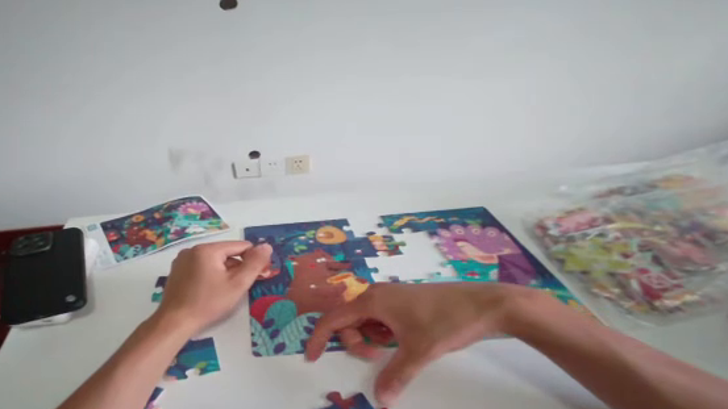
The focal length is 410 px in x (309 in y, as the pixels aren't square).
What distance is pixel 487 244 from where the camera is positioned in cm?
51.2

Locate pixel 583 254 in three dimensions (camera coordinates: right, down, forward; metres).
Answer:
(0.210, 0.071, 0.480)

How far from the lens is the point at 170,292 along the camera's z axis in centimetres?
33.3

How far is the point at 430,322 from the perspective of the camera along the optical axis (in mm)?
306

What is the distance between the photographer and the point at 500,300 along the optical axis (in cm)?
30.9

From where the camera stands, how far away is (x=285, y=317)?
380mm

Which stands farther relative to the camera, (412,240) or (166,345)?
(412,240)

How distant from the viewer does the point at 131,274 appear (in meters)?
0.412

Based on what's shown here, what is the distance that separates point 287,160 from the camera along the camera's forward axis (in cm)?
138.5

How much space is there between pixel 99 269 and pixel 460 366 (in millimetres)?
402

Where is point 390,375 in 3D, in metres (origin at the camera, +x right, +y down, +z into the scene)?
(0.019, 0.164, 0.295)

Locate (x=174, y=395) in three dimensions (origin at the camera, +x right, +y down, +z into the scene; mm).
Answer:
(-154, 211, 292)

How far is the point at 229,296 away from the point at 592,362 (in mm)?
260

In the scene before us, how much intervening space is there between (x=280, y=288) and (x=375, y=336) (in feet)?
0.390

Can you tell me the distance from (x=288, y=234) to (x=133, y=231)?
8.29 inches

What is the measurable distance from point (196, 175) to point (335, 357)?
118.2 cm

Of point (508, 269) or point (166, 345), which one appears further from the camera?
point (508, 269)

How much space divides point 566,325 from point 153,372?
11.75 inches

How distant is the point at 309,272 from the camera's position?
44.2 centimetres

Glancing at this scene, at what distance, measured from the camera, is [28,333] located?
0.325m
